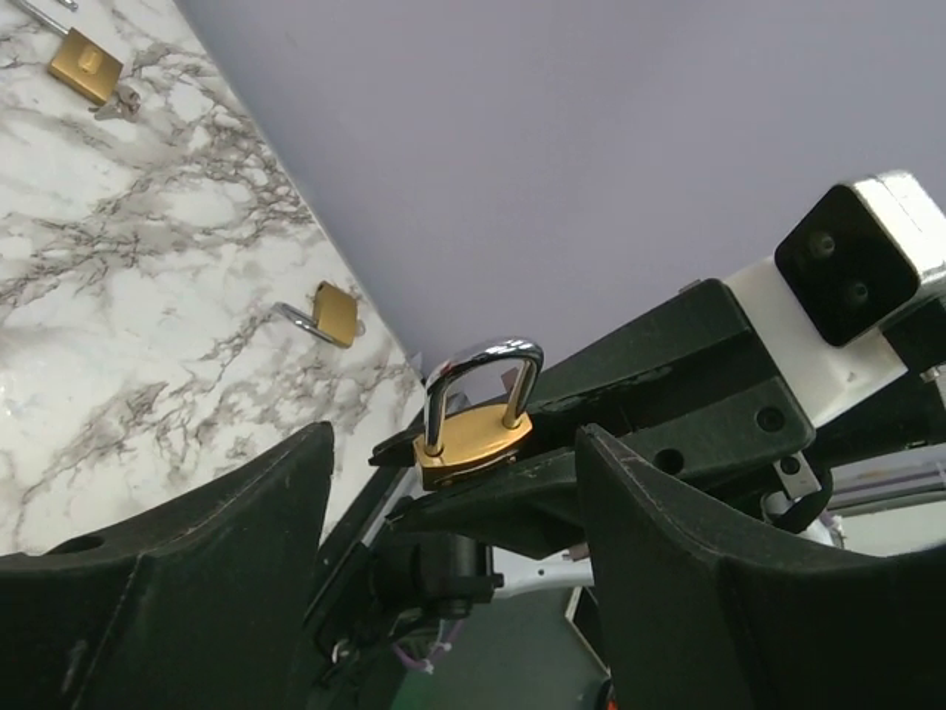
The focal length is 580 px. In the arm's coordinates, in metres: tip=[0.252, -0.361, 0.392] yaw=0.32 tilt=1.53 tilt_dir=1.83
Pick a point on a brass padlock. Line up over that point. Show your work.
Brass padlock: pixel (458, 444)
Where the gripper would land: (438, 440)
Offset right in the picture ≈ 0.005 m
Offset up in the picture ≈ 0.000 m
Picture right, in the arm's axes = (cos(yaw), sin(yaw)) = (cos(0.32), sin(0.32)) = (0.949, 0.315)
Picture up, in the arm's axes = (-sin(yaw), cos(yaw)) = (-0.315, 0.949)
Move = offset right × picture right + offset up × picture up = 0.005 × (0.949, 0.315) + 0.000 × (-0.315, 0.949) = (0.005, 0.002) m
Goal = tip + move = (0.252, -0.361) + (0.005, 0.002) = (0.257, -0.359) m
Length of the move = √(0.005² + 0.002²) = 0.005 m
Lined up before the move (within 0.02 m)? 0.005 < 0.02, so yes
